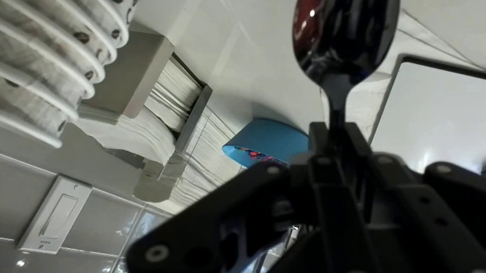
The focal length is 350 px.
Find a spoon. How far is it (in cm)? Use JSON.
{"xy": [346, 14], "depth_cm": 13.9}
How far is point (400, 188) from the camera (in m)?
0.105
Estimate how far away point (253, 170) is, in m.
0.122
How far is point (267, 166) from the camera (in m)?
0.123
